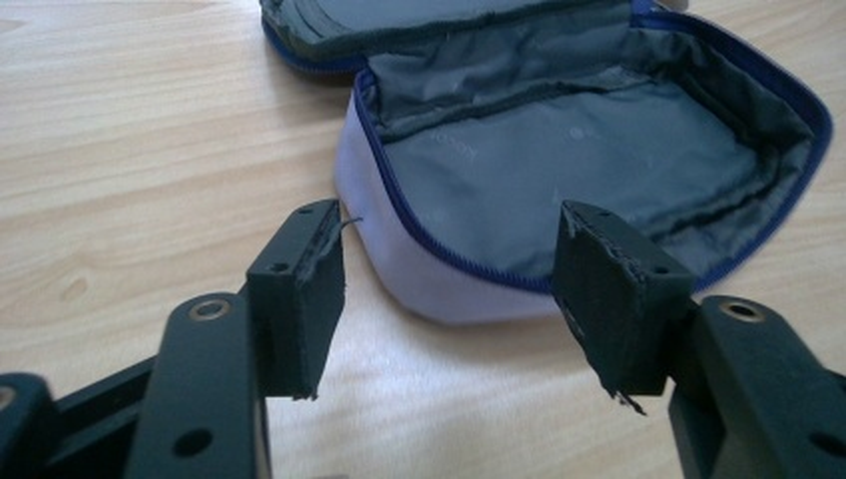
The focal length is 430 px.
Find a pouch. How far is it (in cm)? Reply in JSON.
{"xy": [535, 104], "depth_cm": 22.7}
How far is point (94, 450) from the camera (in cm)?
6.1
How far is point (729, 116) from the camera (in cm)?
23.0
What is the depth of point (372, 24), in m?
0.195
